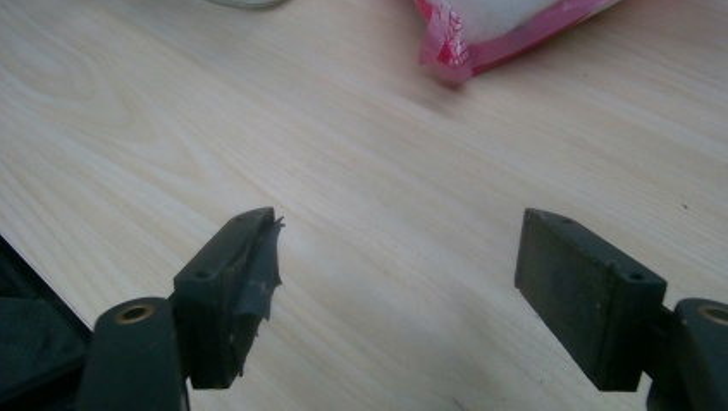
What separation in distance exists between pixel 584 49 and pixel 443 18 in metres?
0.083

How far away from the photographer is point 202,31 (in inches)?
7.89

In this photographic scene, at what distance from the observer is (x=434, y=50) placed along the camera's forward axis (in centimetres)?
15.2

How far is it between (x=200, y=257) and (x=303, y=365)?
0.216 feet

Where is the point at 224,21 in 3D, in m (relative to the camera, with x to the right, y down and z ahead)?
(-0.076, -0.101, 0.203)

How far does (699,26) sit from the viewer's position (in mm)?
188

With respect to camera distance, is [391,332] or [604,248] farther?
[391,332]

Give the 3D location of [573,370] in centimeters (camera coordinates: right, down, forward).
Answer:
(6.6, 5.2, 11.6)

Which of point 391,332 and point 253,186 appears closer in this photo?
point 391,332

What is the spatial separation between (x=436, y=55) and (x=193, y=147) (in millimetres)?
111

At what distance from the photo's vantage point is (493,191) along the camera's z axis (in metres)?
0.147

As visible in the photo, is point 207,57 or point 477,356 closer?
point 477,356

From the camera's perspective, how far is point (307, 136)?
0.537ft

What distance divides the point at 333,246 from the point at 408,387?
54mm

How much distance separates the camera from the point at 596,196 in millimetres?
145

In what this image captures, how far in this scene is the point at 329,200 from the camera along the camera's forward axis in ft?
0.487

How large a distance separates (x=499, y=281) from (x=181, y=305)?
104mm

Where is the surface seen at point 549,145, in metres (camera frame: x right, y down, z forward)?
(0.078, -0.025, 0.157)

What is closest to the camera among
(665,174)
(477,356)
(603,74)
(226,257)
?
(226,257)

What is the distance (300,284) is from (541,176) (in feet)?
0.339

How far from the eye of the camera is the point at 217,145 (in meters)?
0.163

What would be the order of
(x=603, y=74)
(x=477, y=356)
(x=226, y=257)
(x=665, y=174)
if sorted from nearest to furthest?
(x=226, y=257) < (x=477, y=356) < (x=665, y=174) < (x=603, y=74)

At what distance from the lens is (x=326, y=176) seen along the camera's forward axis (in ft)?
0.504
